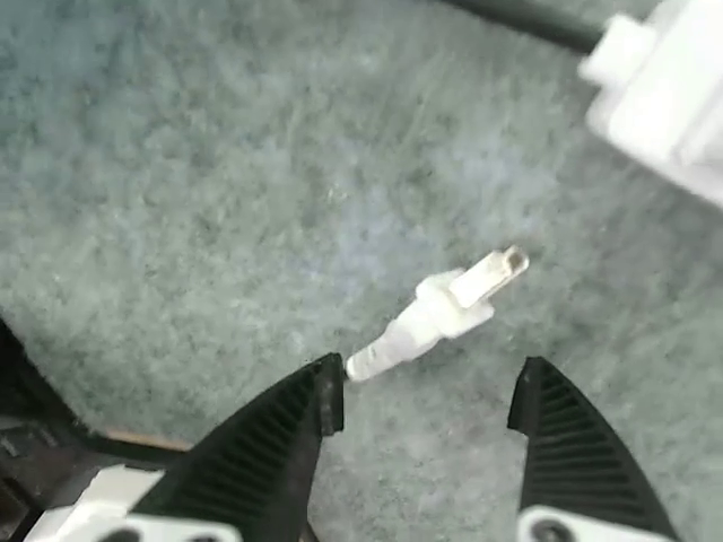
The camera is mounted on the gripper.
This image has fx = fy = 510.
Does the camera see the grey carpet at column 170, row 169 from a shorter distance than the white socket block at column 667, row 90?
no

The spot at column 188, row 235 is how far from the camera? Measure in cm. No need to be exact.
12 cm

Using depth, how far is the white socket block at column 667, row 90 from the grey carpet at column 170, row 169? Measure in cm. No need to be exact.
10 cm

Is the spot at column 170, row 181 further back in the scene than the spot at column 8, row 408?
no

how far away is the spot at column 368, row 154 from the camera in this shot
Measure in cm. No need to be exact.
11 cm

how far is it the spot at column 368, row 154 to the spot at column 142, row 62
Measure in cm. No need to be exact.
5 cm

closer to camera: the spot at column 617, row 29 or the spot at column 389, row 279?
the spot at column 617, row 29

